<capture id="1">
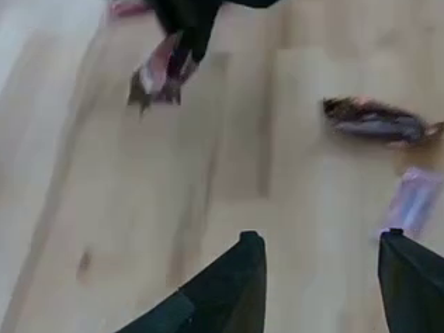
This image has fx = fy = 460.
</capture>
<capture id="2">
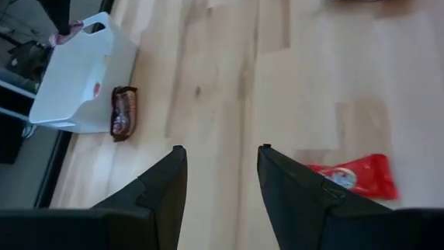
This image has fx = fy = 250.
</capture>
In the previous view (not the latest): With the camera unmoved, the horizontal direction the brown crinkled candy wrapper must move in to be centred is left.
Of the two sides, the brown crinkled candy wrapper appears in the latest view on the left.
